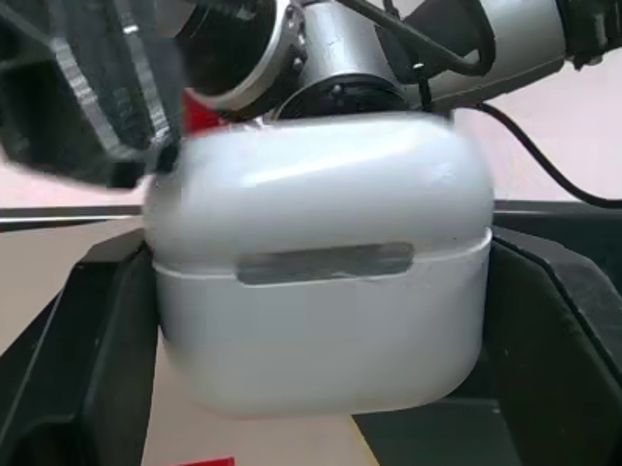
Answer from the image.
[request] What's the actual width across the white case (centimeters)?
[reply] 4.6 centimeters
